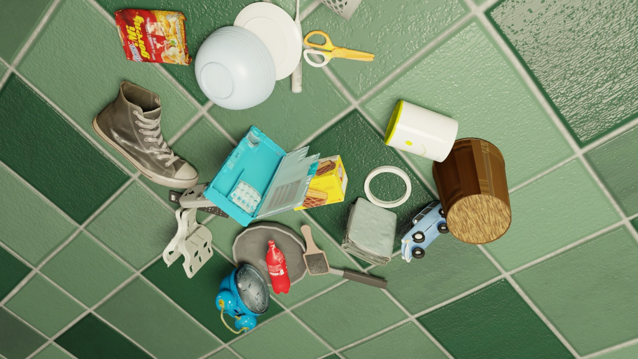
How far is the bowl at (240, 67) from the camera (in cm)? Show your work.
Edges: (234, 26), (234, 110)
Actual size across the view: about 14.7 cm
Size in the image = 110 - 26 = 84 px
Focal length: about 460 px
Depth = focal length * actual size / size in the image = 460 * 14.7 / 84 = 80.5 cm
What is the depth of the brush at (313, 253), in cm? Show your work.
Edges: (304, 224), (320, 274)
Actual size across the view: about 11.3 cm
Size in the image = sqrt((320 - 304)^2 + (274 - 224)^2) = 52 px
Depth = focal length * actual size / size in the image = 460 * 11.3 / 52 = 100.0 cm
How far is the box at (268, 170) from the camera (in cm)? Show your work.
Edges: (301, 148), (245, 227)
Actual size across the view: about 17.4 cm
Size in the image = sqrt((301 - 245)^2 + (227 - 148)^2) = 97 px
Depth = focal length * actual size / size in the image = 460 * 17.4 / 97 = 82.5 cm
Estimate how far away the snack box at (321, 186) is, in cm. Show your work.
Edges: (339, 155), (294, 209)
Actual size across the view: about 13.9 cm
Size in the image = sqrt((339 - 294)^2 + (209 - 155)^2) = 70 px
Depth = focal length * actual size / size in the image = 460 * 13.9 / 70 = 91.3 cm
